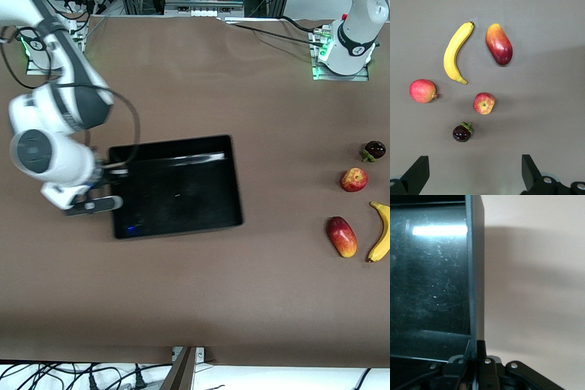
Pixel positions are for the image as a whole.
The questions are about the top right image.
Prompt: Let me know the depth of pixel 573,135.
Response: 56.0 cm

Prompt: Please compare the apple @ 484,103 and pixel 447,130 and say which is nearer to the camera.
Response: the apple @ 484,103

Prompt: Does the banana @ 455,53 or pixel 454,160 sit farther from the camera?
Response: pixel 454,160

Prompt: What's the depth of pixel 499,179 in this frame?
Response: 61.4 cm

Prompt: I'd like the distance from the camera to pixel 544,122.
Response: 55.4 cm

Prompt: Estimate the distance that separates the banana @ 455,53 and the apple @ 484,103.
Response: 17.7 cm

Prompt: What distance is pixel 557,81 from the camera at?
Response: 51.9 cm

